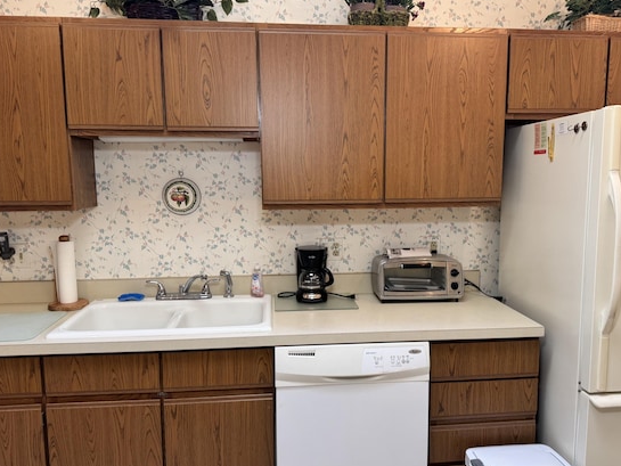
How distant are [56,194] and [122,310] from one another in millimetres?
603

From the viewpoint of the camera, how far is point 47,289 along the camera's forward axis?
2.31 meters

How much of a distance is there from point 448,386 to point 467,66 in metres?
1.33

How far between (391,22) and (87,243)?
1.74 m

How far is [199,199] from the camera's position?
2340 millimetres

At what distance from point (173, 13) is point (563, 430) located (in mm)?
2285

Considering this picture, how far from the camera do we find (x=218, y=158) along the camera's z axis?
2.33 meters

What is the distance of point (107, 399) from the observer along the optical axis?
1.80 metres

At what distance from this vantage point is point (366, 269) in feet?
7.99

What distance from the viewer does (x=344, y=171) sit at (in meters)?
2.04

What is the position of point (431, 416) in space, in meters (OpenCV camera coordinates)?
(0.48, 0.73, 1.86)

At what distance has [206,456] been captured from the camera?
6.00 ft

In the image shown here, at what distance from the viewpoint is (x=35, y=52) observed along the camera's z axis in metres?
1.91

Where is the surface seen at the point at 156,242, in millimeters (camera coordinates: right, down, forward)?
(-754, 45, 2342)

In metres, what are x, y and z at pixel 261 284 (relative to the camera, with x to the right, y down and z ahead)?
(-0.24, 0.26, 2.36)

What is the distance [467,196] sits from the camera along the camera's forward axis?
6.84ft

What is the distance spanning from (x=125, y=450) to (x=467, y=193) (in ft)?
5.71

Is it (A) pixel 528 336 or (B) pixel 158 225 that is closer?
(A) pixel 528 336

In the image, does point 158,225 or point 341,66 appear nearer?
point 341,66

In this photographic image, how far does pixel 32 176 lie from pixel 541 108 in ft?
7.12
